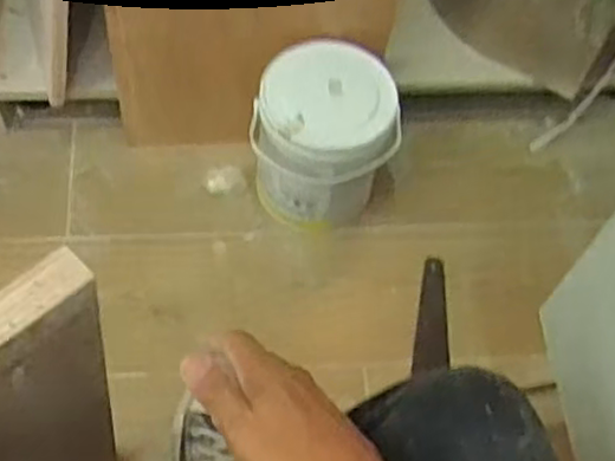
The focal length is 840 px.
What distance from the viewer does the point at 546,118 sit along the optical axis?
132.5cm

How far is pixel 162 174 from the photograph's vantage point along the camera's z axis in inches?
48.73

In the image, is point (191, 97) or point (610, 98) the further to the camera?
point (610, 98)

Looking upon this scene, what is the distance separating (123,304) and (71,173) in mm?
228

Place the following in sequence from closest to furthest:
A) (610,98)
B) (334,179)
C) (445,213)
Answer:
1. (334,179)
2. (445,213)
3. (610,98)

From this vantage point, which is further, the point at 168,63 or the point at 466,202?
the point at 466,202

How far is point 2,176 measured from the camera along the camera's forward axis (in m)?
1.21

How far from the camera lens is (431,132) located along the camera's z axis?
4.132 ft

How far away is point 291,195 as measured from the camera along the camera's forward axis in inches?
44.71

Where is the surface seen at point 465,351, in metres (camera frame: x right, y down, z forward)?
(0.216, 0.166, 1.151)

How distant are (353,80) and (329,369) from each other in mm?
375

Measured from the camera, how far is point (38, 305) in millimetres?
601

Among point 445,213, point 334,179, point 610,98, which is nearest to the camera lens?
point 334,179

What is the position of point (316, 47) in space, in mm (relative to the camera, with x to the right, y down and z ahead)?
(11, -233, 1068)

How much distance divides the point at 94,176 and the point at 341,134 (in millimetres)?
407

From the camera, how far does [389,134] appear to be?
42.29 inches

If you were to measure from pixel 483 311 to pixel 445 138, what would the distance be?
0.27 m

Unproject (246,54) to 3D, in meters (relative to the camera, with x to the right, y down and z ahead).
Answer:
(-0.082, -0.236, 1.121)

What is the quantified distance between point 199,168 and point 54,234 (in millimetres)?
232

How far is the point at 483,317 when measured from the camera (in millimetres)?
1171

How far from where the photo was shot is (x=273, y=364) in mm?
556

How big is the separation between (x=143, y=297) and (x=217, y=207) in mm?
172
